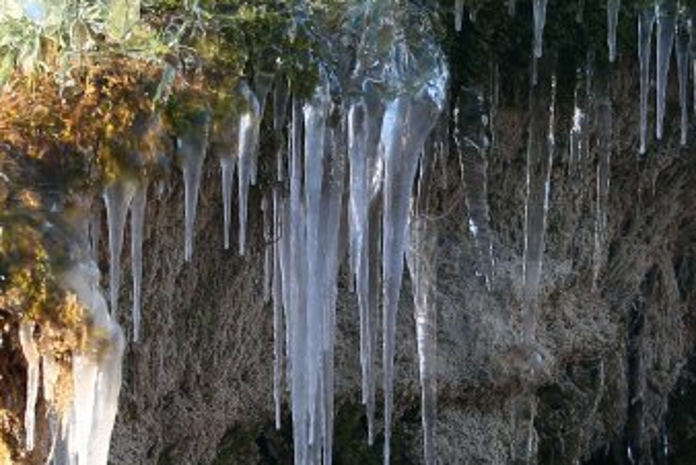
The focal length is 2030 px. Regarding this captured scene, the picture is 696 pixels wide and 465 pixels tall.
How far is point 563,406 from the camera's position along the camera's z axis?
6260mm

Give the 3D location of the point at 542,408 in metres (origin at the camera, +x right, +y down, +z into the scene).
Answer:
(0.60, 0.54, 6.23)

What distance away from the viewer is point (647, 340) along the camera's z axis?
21.4 feet

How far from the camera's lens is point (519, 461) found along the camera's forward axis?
5.97m

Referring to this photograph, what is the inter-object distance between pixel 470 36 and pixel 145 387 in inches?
48.7

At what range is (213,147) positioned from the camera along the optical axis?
4.48 meters

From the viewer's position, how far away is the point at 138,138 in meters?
4.35

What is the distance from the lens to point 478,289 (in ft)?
18.5

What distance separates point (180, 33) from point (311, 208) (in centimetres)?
51

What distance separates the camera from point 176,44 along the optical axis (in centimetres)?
453

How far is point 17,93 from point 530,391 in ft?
6.86

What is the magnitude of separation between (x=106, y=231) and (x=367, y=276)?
2.41 feet

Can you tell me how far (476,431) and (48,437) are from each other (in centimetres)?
191

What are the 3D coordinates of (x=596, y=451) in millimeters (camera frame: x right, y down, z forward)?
(826, 730, 6765)

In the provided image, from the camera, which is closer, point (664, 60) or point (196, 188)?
point (196, 188)

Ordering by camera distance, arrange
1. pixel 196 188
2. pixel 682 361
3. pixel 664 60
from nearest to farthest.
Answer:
pixel 196 188 < pixel 664 60 < pixel 682 361

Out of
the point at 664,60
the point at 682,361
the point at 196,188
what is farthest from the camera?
the point at 682,361

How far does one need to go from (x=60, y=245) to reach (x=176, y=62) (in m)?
0.60

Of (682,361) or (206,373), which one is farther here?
(682,361)

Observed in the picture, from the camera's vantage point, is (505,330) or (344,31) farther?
(505,330)

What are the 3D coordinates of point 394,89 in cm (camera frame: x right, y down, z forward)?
(11, -34, 478)

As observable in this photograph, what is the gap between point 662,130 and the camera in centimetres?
562

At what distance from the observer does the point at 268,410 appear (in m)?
5.32
